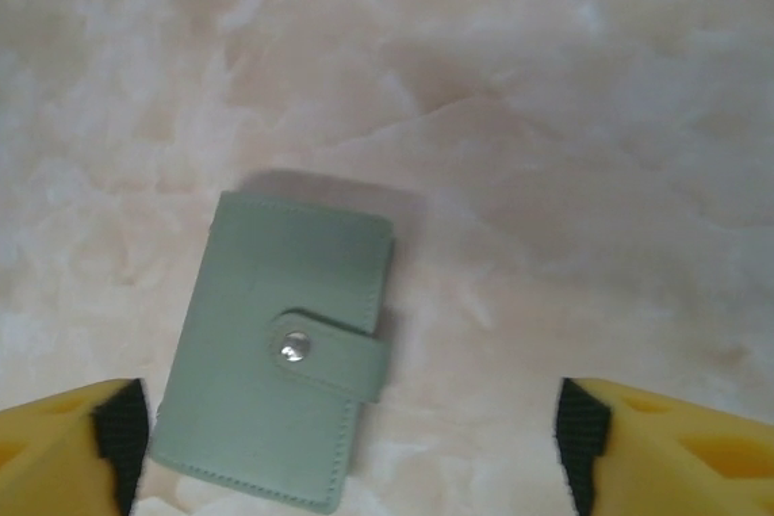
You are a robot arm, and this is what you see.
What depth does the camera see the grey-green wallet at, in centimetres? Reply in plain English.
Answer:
Seen from the camera, the grey-green wallet lies at a depth of 19.1 cm.
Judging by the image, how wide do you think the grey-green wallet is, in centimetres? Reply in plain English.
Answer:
The real-world width of the grey-green wallet is close to 7.9 cm.
